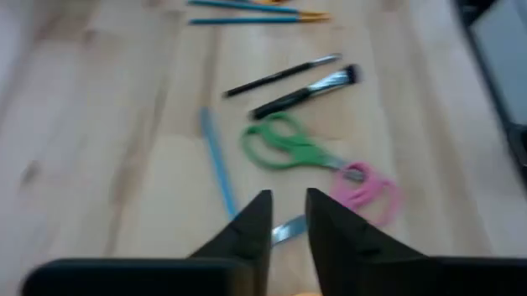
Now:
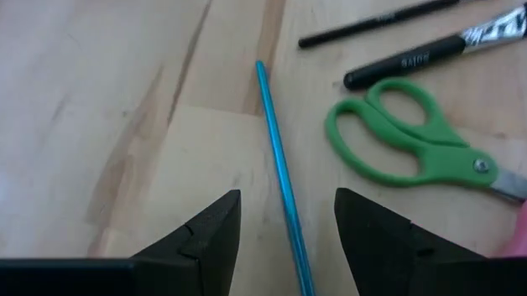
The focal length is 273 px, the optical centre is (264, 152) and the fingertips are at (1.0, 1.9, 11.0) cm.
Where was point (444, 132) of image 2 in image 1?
[302, 139]
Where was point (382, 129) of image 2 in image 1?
[271, 140]
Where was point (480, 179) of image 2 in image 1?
[319, 161]
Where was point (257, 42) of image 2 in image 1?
[199, 93]
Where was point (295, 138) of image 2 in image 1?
[225, 149]
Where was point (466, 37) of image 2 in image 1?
[309, 88]
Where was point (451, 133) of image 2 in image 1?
[305, 139]
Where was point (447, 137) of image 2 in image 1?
[304, 141]
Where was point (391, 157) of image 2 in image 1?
[277, 154]
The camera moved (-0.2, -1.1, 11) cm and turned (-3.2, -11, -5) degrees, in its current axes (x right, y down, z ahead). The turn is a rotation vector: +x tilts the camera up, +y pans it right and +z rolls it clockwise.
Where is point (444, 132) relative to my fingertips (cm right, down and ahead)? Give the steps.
In image 1: (302, 139)
Lens distortion: small
Corrected for the turn = (302, 139) rotated by (3.2, 11, 5) degrees = (360, 129)
Parallax in x = 360 - 444 = -84 px
Pixels from centre = 360 - 264 = 96 px
Depth = (focal length * move right - pixels from centre * move ahead) / parallax = (273 * (-0.2) - 96 * 11) / (-84) = (-54.6 - 1056) / (-84) = -1110.6 / (-84) = 13.2 cm
Right of the camera = (x - centre x) * depth / focal length = (444 - 264) * 13.2 / 273 = 8.7 cm
Down from the camera = (y - centre y) * depth / focal length = (132 - 152) * 13.2 / 273 = -1.0 cm
From the fingertips = (right, down, depth) - fingertips = (8.7, -1.0, 13.2) - (1.0, 1.9, 11.0) = (7.7, -2.9, 2.2) cm
Would the fingertips close on that exact spot? no
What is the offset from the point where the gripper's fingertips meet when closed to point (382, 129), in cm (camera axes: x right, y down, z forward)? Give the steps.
In image 1: (271, 140)
Lens distortion: small
Corrected for the turn = (271, 140) rotated by (3.2, 11, 5) degrees = (326, 127)
Parallax in x = 326 - 382 = -56 px
Pixels from centre = 326 - 264 = 62 px
Depth = (focal length * move right - pixels from centre * move ahead) / parallax = (273 * (-0.2) - 62 * 11) / (-56) = (-54.6 - 682) / (-56) = -736.6 / (-56) = 13.2 cm
Right of the camera = (x - centre x) * depth / focal length = (382 - 264) * 13.2 / 273 = 5.7 cm
Down from the camera = (y - centre y) * depth / focal length = (129 - 152) * 13.2 / 273 = -1.1 cm
From the fingertips = (right, down, depth) - fingertips = (5.7, -1.1, 13.2) - (1.0, 1.9, 11.0) = (4.7, -3.0, 2.2) cm
Would the fingertips close on that exact spot? no
